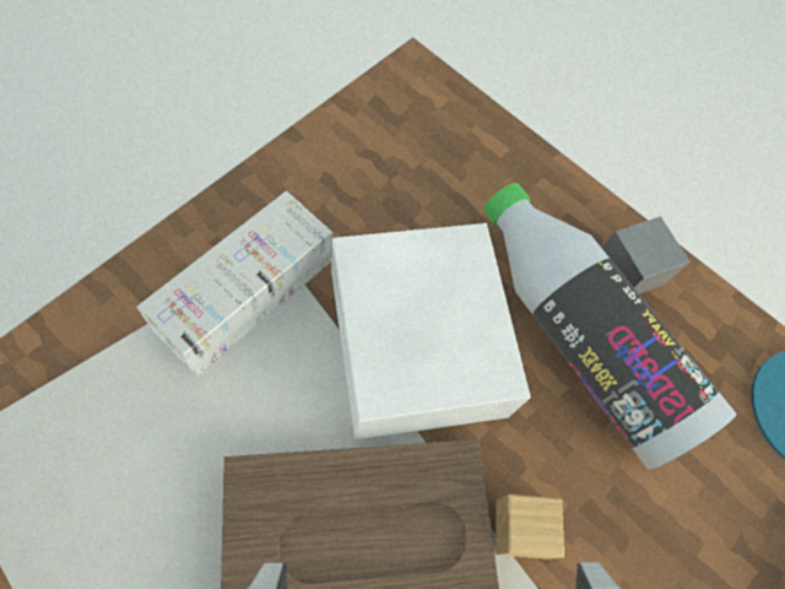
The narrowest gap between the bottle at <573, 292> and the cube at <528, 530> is 2.3 inches.
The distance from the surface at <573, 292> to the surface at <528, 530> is 5.6 inches.
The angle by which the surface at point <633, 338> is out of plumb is 79°.
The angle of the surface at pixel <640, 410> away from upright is 36°.
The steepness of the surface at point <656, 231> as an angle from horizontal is 0°.
